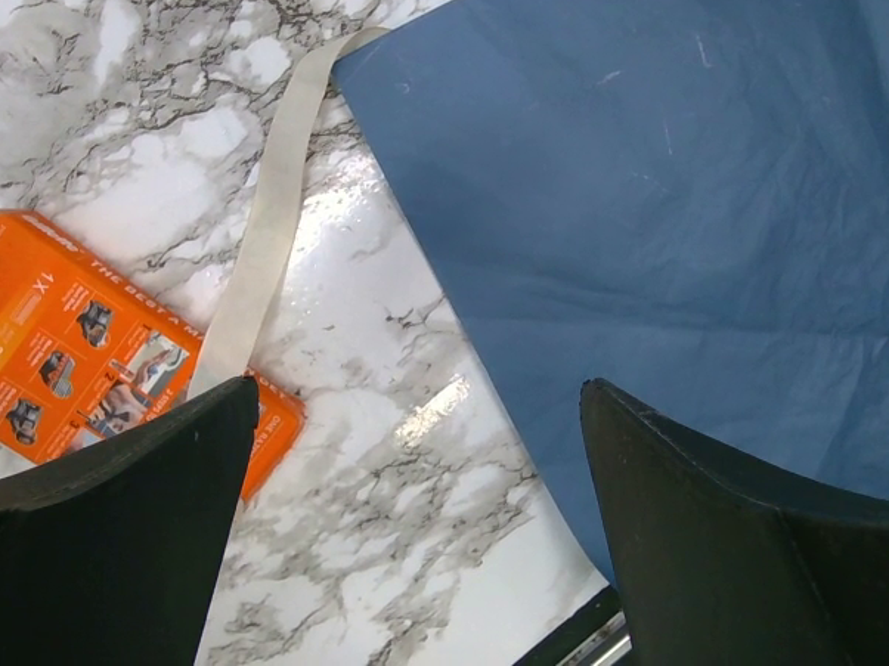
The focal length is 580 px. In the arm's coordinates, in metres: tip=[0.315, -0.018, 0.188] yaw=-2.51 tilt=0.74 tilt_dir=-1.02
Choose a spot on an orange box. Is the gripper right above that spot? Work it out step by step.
Orange box: pixel (74, 356)
Spot straight below the gripper: (409, 308)
Gap right in the picture ≈ -0.166 m
Gap up in the picture ≈ -0.017 m
Picture right, in the arm's axes = (cos(yaw), sin(yaw)) = (cos(-2.51), sin(-2.51)) = (-0.807, -0.590)
Picture up, in the arm's axes = (-sin(yaw), cos(yaw)) = (0.590, -0.807)
Move = gap right × picture right + gap up × picture up = -0.166 × (-0.807, -0.590) + (-0.017) × (0.590, -0.807) = (0.124, 0.112) m
Goal = tip + move = (0.315, -0.018) + (0.124, 0.112) = (0.439, 0.094) m
Distance to move = √(0.124² + 0.112²) = 0.167 m
Lined up (within 0.02 m)? 0.167 ≥ 0.02, so no
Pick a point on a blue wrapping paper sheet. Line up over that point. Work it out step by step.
Blue wrapping paper sheet: pixel (641, 155)
Spot straight below the gripper: (409, 308)
Gap right in the picture ≈ 0.127 m
Gap up in the picture ≈ 0.083 m
Picture right, in the arm's axes = (cos(yaw), sin(yaw)) = (cos(-2.51), sin(-2.51)) = (-0.807, -0.590)
Picture up, in the arm's axes = (-sin(yaw), cos(yaw)) = (0.590, -0.807)
Move = gap right × picture right + gap up × picture up = 0.127 × (-0.807, -0.590) + 0.083 × (0.590, -0.807) = (-0.054, -0.142) m
Goal = tip + move = (0.315, -0.018) + (-0.054, -0.142) = (0.261, -0.160) m
Distance to move = √((-0.054)² + (-0.142)²) = 0.152 m
Lined up before the move (within 0.02 m)? 0.152 ≥ 0.02, so no
